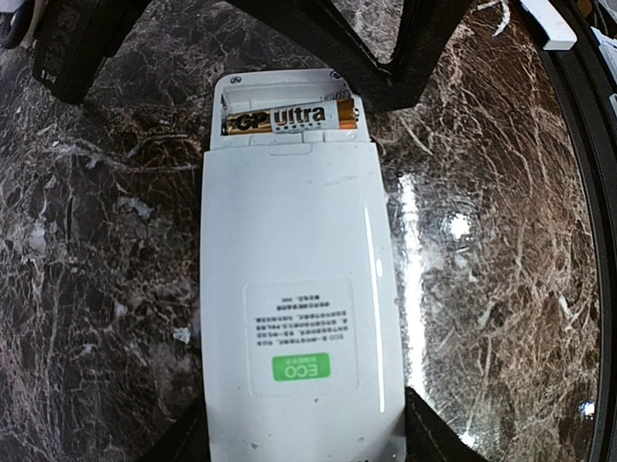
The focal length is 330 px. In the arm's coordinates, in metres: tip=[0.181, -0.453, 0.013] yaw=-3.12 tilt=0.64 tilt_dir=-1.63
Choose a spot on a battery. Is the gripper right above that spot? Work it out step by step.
Battery: pixel (324, 115)
Going straight down, the gripper lands at: (308, 407)
Offset right in the image ≈ 0.006 m
Offset up in the image ≈ 0.092 m
Image right, in the arm's axes = (cos(yaw), sin(yaw)) = (cos(-3.12), sin(-3.12)) = (-1.000, -0.022)
Image up, in the arm's axes = (-sin(yaw), cos(yaw)) = (0.022, -1.000)
Move = offset right * image right + offset up * image up = 0.006 * (-1.000, -0.022) + 0.092 * (0.022, -1.000) = (-0.004, -0.092) m
Target = tip + move = (0.181, -0.453) + (-0.004, -0.092) = (0.177, -0.545) m
Distance to move = sqrt((-0.004)^2 + (-0.092)^2) = 0.092 m
Lined up (within 0.02 m)? 0.092 >= 0.02, so no
